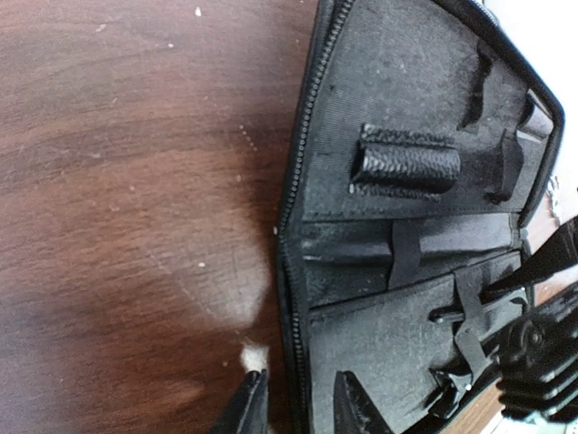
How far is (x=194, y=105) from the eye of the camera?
99mm

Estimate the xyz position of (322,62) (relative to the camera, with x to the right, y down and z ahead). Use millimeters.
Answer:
(9, -41, 74)

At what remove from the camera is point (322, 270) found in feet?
0.35

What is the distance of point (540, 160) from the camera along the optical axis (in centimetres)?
17.5

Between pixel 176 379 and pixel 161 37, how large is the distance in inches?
4.75

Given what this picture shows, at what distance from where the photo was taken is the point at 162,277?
0.09 m

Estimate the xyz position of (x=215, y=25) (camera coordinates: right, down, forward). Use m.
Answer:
(-0.030, -0.077, 0.106)

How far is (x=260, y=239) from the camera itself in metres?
0.11

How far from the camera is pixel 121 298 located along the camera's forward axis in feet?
0.27

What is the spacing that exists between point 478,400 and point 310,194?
20.5cm

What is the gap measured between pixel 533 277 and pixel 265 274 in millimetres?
135

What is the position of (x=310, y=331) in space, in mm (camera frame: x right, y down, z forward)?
(7, 41, 104)

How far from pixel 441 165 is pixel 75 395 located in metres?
0.16

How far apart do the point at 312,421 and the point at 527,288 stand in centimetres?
20.6

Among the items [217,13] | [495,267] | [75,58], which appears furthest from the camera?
[495,267]

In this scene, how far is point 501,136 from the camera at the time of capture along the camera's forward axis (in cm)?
13.6

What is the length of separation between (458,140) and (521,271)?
0.08 meters

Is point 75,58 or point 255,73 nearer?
point 75,58

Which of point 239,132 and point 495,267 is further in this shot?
point 495,267

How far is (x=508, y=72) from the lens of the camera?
11.4 centimetres

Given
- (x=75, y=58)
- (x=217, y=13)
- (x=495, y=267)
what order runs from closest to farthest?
1. (x=75, y=58)
2. (x=217, y=13)
3. (x=495, y=267)

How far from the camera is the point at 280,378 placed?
102mm

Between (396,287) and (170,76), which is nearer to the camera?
(170,76)
